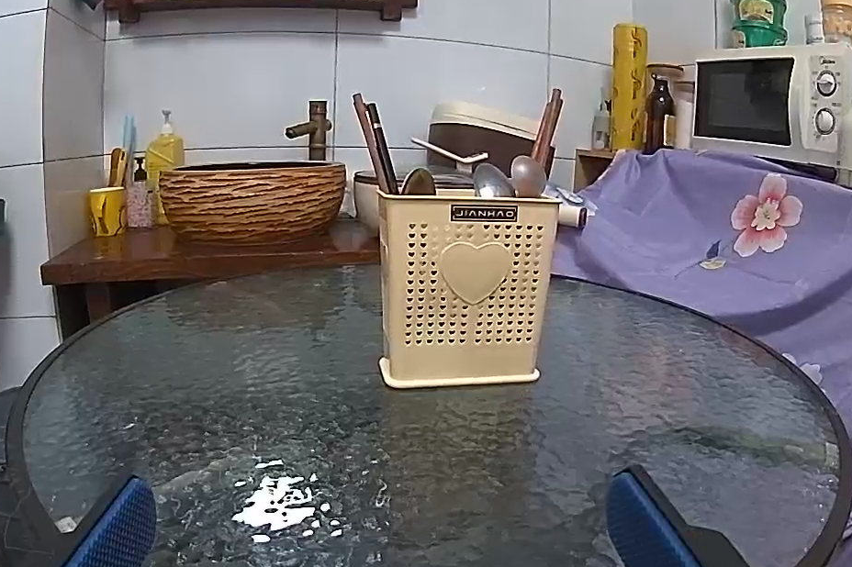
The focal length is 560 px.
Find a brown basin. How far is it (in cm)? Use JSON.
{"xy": [252, 200], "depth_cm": 97.1}
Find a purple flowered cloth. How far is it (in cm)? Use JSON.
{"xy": [843, 282], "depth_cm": 63.9}
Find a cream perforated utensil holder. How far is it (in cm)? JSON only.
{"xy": [463, 289], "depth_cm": 43.9}
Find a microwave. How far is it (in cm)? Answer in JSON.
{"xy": [789, 98], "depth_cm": 83.6}
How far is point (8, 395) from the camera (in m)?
0.93
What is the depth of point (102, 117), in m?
1.23
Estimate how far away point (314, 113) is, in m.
1.28
